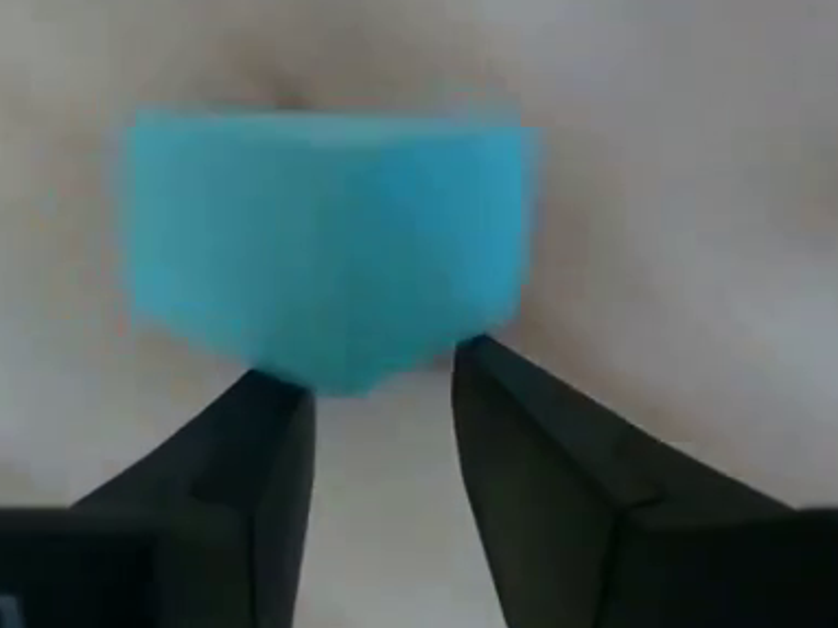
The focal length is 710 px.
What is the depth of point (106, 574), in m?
0.04
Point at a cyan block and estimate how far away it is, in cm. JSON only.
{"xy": [327, 228], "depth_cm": 8.7}
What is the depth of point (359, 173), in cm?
8.6
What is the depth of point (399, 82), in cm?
9.5
